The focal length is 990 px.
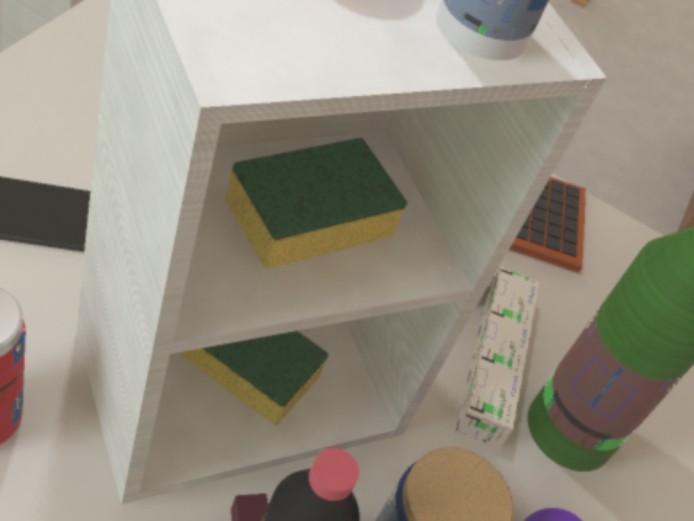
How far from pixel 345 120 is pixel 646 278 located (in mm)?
267

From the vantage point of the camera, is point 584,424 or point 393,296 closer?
point 393,296

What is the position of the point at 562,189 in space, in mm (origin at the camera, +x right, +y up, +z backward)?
(251, 82, -1146)

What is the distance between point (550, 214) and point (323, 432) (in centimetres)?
40.5

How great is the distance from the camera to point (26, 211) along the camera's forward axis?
3.087 feet

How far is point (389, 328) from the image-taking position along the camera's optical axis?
0.867 m

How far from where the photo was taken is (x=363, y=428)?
878 mm

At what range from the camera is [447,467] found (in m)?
0.741

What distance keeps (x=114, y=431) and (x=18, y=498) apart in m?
0.087

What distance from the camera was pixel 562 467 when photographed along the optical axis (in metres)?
0.920

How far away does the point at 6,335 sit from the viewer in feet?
2.304

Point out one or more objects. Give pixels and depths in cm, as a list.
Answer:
- cube [248, 514]: 78.7 cm
- sponge [313, 201]: 69.5 cm
- bottle [643, 339]: 78.2 cm

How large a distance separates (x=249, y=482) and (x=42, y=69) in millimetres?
529

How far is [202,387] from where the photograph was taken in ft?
2.833

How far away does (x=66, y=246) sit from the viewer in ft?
3.050

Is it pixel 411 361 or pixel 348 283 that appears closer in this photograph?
pixel 348 283

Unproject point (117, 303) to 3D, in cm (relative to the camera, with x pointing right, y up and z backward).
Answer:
(-16.4, -3.0, -71.4)
